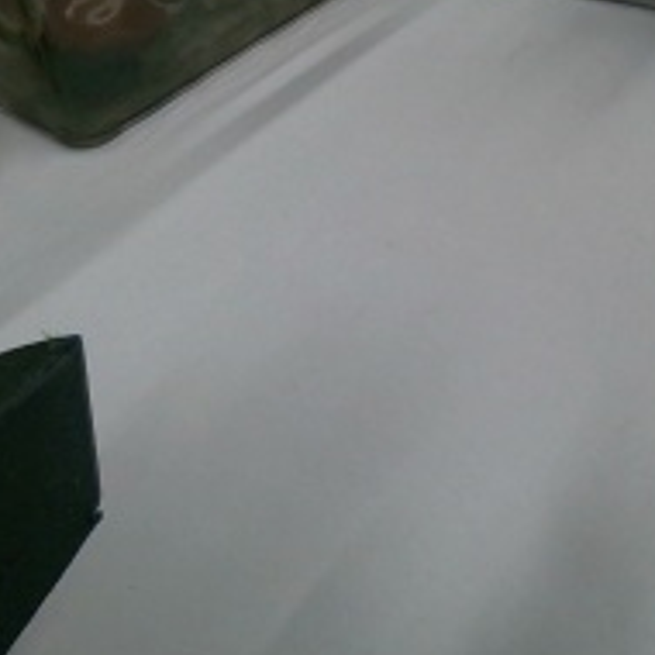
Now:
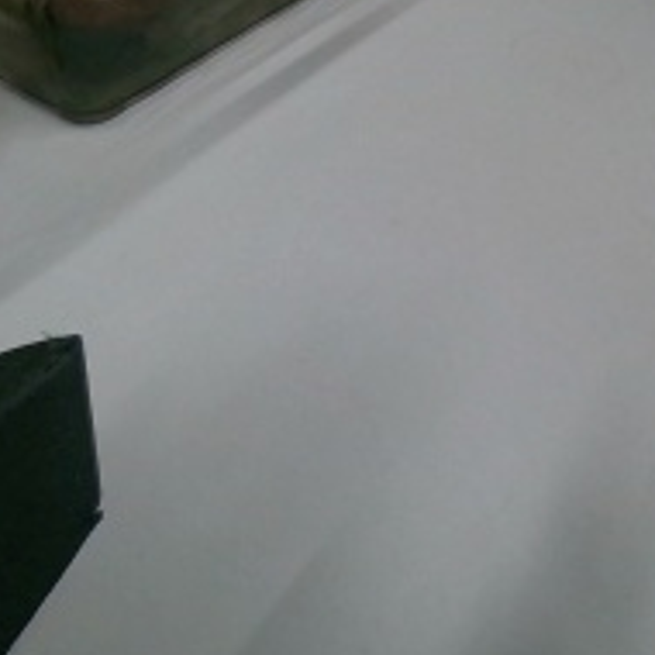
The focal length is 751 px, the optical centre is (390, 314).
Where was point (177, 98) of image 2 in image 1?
[173, 120]
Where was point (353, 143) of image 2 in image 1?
[349, 162]
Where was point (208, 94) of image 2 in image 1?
[204, 116]
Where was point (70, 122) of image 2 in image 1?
[67, 146]
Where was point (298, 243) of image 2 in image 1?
[293, 265]
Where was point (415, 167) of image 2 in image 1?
[411, 186]
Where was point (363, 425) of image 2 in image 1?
[358, 451]
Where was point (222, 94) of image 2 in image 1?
[218, 115]
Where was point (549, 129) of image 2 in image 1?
[546, 144]
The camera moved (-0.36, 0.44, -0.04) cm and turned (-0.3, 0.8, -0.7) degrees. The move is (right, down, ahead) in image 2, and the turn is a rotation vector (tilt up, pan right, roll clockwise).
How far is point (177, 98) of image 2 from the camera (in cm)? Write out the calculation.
Match in image 1: (173, 120)
Lens distortion: small
With the camera's turn undone = (173, 120) rotated by (0.3, -0.8, 0.7) degrees = (164, 112)
Parallax in y = 112 - 98 = 14 px
Pixels from centre = 112 - 314 = -202 px
Depth = (focal length * move down - pixels from centre * move ahead) / parallax = (751 * 0.44 - (-202) * (-0.04)) / 14 = (330.44 - 8.08) / 14 = 322.36 / 14 = 23.0 cm
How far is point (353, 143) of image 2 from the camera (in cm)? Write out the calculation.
Match in image 1: (349, 162)
Lens distortion: small
With the camera's turn undone = (349, 162) rotated by (0.3, -0.8, 0.7) degrees = (340, 157)
Parallax in y = 157 - 143 = 14 px
Pixels from centre = 157 - 314 = -157 px
Depth = (focal length * move down - pixels from centre * move ahead) / parallax = (751 * 0.44 - (-157) * (-0.04)) / 14 = (330.44 - 6.28) / 14 = 324.16 / 14 = 23.2 cm
